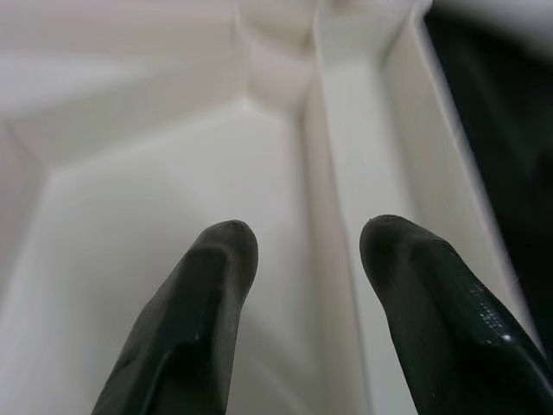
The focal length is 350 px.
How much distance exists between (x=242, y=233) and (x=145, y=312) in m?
0.033

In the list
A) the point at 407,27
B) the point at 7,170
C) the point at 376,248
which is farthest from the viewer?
the point at 407,27

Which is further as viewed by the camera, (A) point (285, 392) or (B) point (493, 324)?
(A) point (285, 392)

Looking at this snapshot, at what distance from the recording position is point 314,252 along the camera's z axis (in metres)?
0.136

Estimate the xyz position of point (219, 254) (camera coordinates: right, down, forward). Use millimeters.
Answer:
(-13, 10, 74)

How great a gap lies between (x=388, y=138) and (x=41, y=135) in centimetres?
15.1

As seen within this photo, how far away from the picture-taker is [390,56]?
0.184 meters

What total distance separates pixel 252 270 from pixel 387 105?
12.1 cm

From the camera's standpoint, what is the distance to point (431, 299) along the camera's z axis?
0.210 ft

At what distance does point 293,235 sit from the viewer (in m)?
0.139

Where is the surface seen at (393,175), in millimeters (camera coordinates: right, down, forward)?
(51, -14, 157)

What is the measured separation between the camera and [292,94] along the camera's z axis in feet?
0.550

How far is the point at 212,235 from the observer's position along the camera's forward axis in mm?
84

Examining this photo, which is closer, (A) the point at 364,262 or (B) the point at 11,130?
(A) the point at 364,262

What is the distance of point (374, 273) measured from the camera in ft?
0.303

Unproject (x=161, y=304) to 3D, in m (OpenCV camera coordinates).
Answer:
(-0.022, 0.017, 0.064)

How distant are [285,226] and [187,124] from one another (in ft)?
0.220

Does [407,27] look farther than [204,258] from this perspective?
Yes

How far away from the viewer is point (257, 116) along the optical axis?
170 millimetres

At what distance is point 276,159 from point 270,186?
1.5cm

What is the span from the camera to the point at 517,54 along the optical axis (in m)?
0.223

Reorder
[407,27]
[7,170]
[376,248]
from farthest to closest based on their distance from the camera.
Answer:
[407,27]
[7,170]
[376,248]
